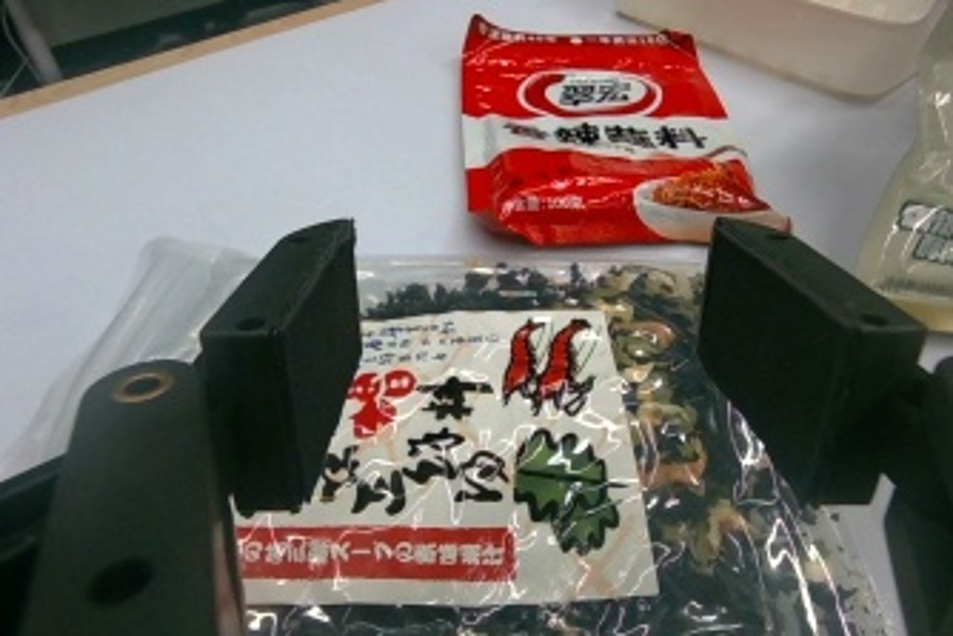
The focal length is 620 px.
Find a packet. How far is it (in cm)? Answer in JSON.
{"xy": [606, 158], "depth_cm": 30.5}
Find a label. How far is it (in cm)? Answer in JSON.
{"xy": [475, 506], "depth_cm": 16.8}
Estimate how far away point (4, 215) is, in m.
0.30
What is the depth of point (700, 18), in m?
0.42
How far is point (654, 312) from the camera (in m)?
0.23
